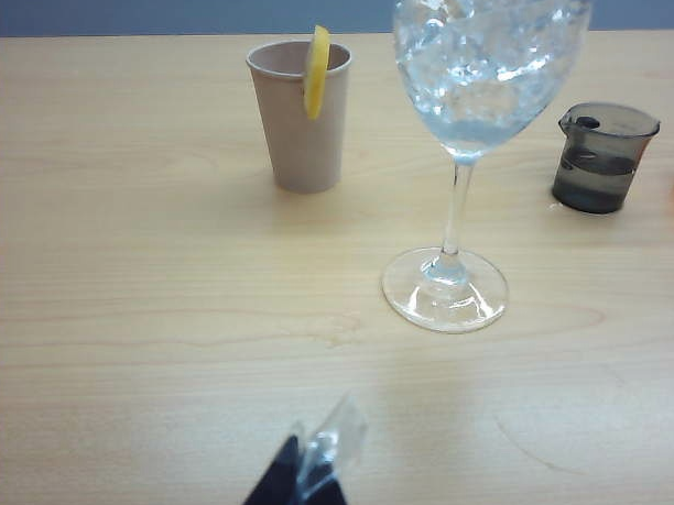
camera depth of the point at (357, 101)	52.7 centimetres.
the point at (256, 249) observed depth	33.1 centimetres.
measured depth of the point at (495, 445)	21.8 centimetres.
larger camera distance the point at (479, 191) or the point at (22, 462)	The point at (479, 191).
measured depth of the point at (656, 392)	23.7 centimetres.
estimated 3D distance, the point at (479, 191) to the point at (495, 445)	21.5 centimetres.
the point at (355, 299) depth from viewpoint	29.2 centimetres.
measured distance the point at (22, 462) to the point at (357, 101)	42.6 centimetres.
